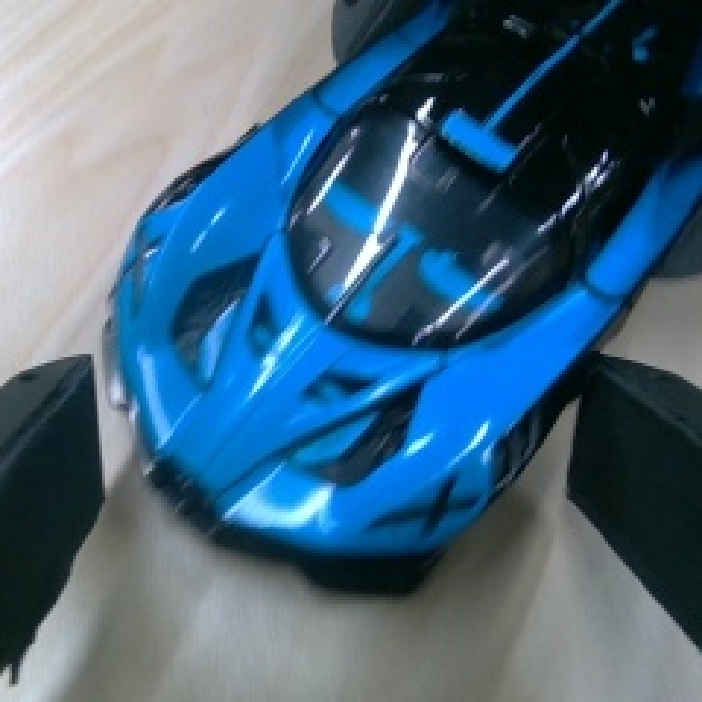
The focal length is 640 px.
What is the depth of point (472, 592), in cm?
10.5
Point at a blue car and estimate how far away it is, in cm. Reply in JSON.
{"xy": [387, 270], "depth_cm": 8.4}
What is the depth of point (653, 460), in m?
0.074
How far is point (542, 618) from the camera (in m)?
0.103
